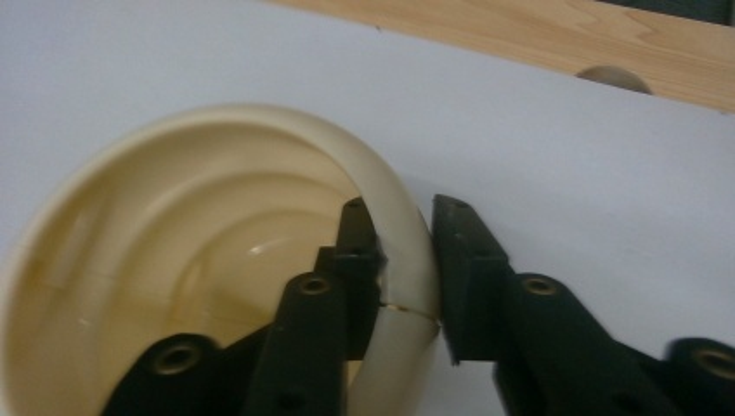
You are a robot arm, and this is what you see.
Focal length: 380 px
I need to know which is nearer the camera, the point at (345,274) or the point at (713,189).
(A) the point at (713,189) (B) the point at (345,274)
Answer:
B
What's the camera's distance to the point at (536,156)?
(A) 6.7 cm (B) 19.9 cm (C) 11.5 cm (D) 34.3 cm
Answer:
B
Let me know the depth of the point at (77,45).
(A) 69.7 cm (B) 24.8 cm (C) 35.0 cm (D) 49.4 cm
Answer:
B
